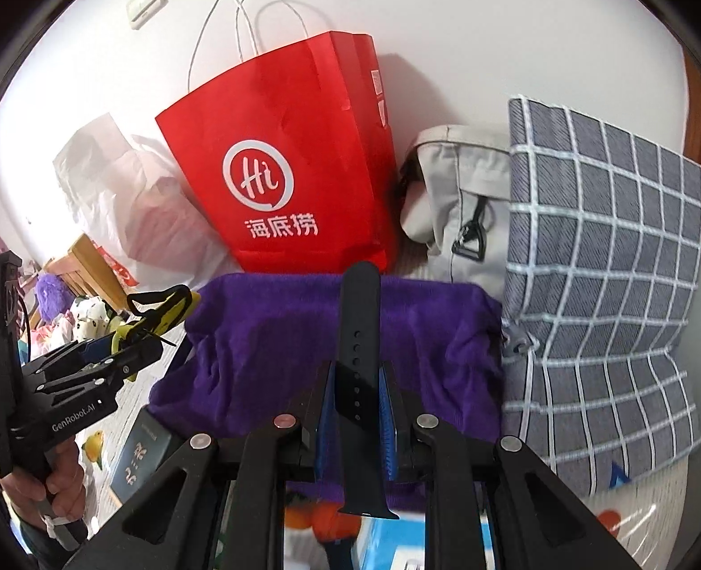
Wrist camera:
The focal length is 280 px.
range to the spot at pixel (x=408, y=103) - 269 mm.
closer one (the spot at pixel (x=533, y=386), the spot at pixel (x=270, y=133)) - The spot at pixel (x=533, y=386).
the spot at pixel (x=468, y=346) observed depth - 214 mm.
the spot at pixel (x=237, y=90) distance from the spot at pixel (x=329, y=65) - 87 mm.
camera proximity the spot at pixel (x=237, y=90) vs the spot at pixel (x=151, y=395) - The spot at pixel (x=237, y=90).
